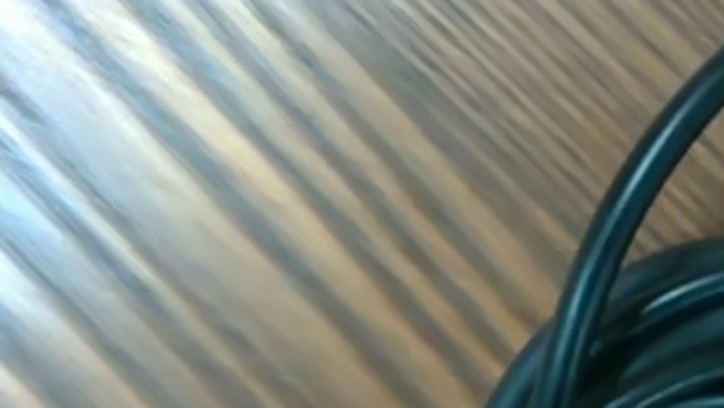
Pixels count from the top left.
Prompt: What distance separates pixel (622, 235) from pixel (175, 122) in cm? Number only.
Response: 5.3

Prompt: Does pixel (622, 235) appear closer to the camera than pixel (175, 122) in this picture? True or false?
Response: true

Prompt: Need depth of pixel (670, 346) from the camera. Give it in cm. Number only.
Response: 8.4

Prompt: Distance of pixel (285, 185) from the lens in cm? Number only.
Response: 10.0

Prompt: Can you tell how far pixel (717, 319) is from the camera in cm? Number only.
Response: 8.3

